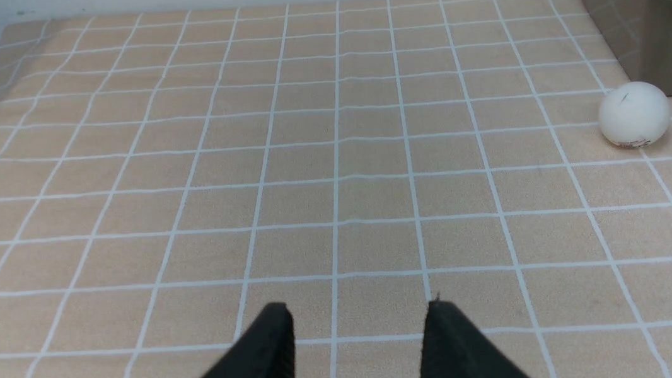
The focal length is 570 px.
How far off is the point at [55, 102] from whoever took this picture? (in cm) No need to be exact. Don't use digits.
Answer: forty-five centimetres
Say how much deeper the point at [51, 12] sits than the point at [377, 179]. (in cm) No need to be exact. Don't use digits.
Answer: twenty-three centimetres
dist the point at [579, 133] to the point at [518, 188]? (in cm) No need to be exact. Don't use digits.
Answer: seven centimetres
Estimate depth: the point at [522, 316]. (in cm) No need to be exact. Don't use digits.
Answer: twenty-seven centimetres
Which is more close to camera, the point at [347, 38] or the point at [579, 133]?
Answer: the point at [579, 133]
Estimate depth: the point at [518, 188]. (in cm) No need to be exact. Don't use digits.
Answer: thirty-four centimetres
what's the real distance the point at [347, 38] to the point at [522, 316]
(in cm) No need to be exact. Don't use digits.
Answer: thirty centimetres
